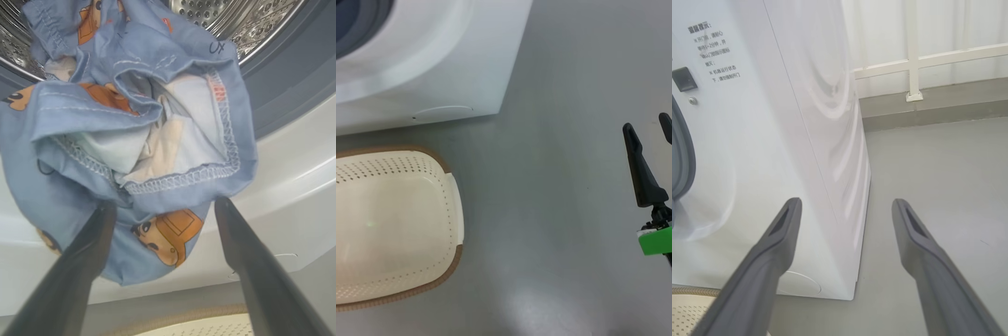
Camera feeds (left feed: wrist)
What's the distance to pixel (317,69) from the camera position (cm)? 17.0
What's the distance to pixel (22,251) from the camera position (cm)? 18.6
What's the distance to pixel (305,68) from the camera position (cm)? 18.0
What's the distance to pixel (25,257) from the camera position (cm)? 19.6
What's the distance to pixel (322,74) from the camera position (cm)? 16.6
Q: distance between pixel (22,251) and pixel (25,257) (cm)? 1.4
